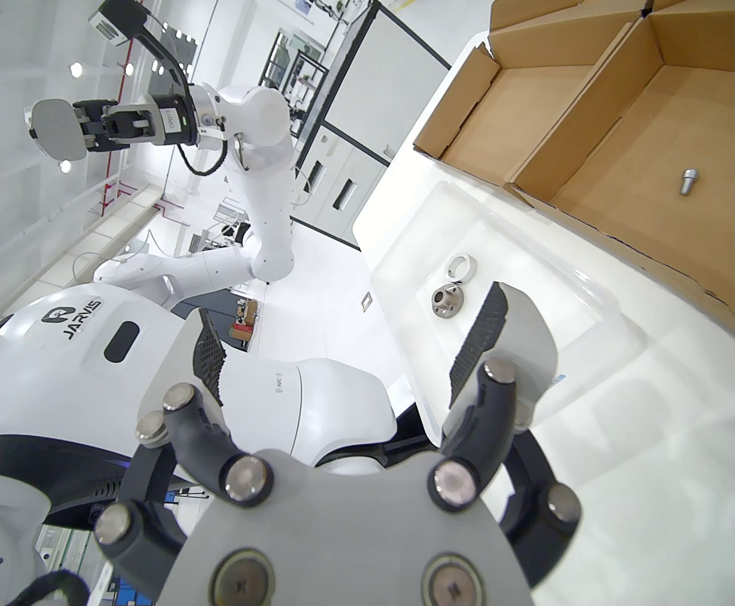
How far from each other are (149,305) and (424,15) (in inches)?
156.32

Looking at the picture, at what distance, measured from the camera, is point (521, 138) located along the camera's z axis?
41.5cm

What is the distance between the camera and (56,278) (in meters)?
4.55

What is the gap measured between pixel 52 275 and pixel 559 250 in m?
6.89

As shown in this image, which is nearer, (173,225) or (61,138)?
(61,138)

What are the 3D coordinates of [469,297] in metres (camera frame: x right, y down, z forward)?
(0.173, 0.012, 0.407)

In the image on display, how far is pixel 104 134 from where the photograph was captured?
0.27 metres

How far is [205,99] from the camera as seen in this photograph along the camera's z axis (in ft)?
1.06

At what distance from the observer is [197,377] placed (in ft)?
0.29

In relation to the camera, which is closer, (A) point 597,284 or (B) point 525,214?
(A) point 597,284

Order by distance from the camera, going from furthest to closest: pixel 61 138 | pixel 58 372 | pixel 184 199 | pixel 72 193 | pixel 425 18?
pixel 184 199 > pixel 72 193 > pixel 425 18 > pixel 58 372 > pixel 61 138

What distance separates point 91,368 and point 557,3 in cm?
78.6

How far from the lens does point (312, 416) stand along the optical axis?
43.1 centimetres

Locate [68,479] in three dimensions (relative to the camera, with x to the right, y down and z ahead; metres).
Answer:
(-0.333, 0.224, 0.296)

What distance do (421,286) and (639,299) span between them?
0.31m

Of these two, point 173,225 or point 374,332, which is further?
point 173,225

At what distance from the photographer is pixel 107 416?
0.30m

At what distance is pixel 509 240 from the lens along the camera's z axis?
1.247ft

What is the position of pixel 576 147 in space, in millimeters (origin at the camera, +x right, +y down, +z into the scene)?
(265, -168, 305)

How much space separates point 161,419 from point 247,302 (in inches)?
185.50

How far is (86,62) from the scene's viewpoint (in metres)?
3.76

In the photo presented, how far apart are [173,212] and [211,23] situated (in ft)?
11.57

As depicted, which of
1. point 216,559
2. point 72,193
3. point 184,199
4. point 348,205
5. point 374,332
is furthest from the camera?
point 184,199
